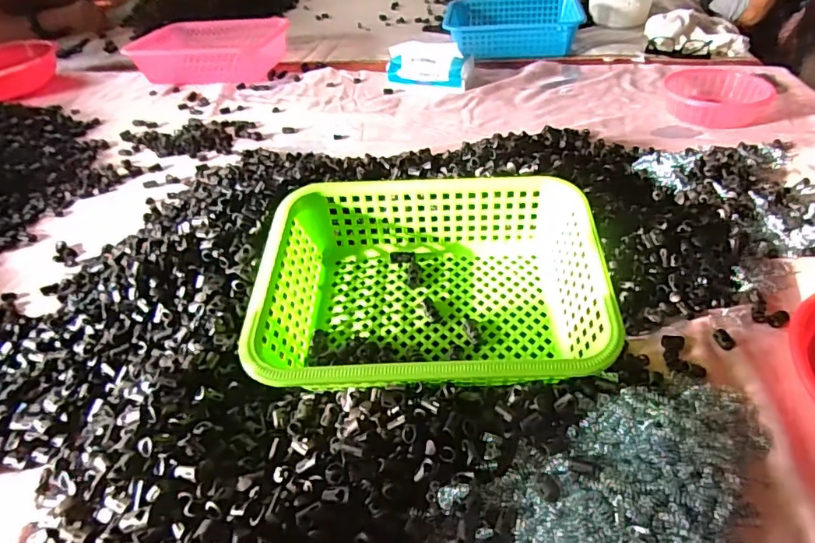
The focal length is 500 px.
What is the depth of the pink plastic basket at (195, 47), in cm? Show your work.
Opposite edges: (120, 52), (286, 44)
Real size: about 37.3 cm
Apparent size = sqrt((286 - 120)^2 + (52 - 44)^2) = 166 px
Depth = focal length * real size / apparent size = 500 * 37.3 / 166 = 112.3 cm
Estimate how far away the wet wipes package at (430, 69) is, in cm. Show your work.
Opposite edges: (388, 62), (473, 68)
Real size: about 16.9 cm
Apparent size = sqrt((473 - 388)^2 + (68 - 62)^2) = 85 px
Depth = focal length * real size / apparent size = 500 * 16.9 / 85 = 99.4 cm
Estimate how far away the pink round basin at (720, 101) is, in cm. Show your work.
Opposite edges: (665, 96), (777, 96)
Real size: about 19.6 cm
Apparent size = 777 - 665 = 112 px
Depth = focal length * real size / apparent size = 500 * 19.6 / 112 = 87.5 cm
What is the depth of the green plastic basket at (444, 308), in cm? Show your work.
Opposite edges: (237, 341), (624, 327)
Real size: about 36.1 cm
Apparent size = sqrt((624 - 237)^2 + (341 - 327)^2) = 387 px
Depth = focal length * real size / apparent size = 500 * 36.1 / 387 = 46.6 cm
